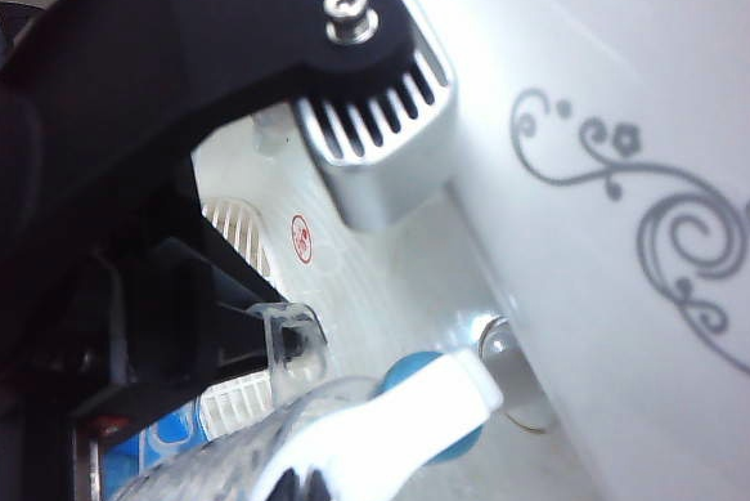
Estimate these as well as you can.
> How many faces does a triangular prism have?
Five faces
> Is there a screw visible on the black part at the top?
Yes, there is.
> How far away from the viewer does the spot seen at column 390, row 434 sit (centimeters)? Roughly is fine. Reply in plain English.
Along the camera's viewing axis, the spot seen at column 390, row 434 is 11 cm out.
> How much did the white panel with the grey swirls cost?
The photo can't show what the panel cost.
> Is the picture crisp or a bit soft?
A bit soft, with bright glare
> Tell me whether the spot seen at column 390, row 434 is left or right of the end effector. Reply in plain English.
Horizontally, the spot seen at column 390, row 434 is offset from the gripper to the right.
